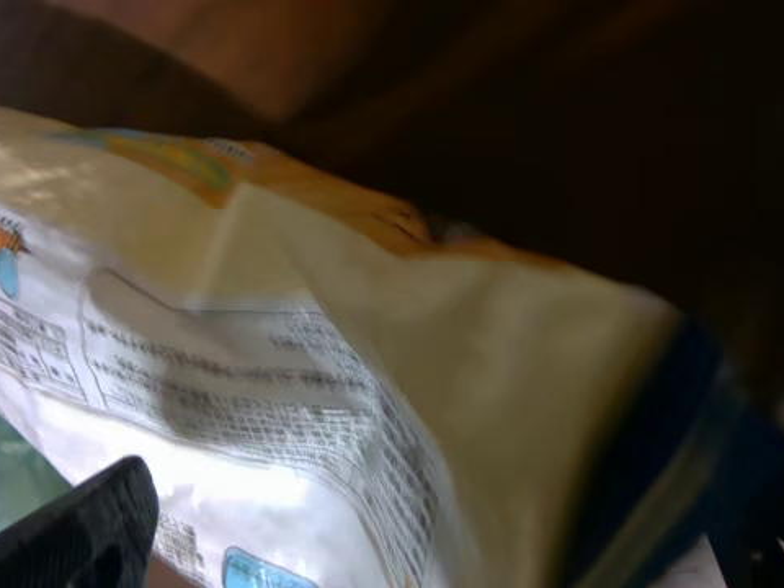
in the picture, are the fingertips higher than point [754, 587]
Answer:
Yes.
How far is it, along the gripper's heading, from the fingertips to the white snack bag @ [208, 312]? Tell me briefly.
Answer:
Estimated 0.4 inches.
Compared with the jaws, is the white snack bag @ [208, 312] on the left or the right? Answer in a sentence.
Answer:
I'd say left.
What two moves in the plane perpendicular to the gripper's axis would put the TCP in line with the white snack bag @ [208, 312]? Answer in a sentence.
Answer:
Shift 1.3 inches left and 1.2 inches up.
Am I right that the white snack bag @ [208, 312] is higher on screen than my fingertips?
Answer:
Yes.
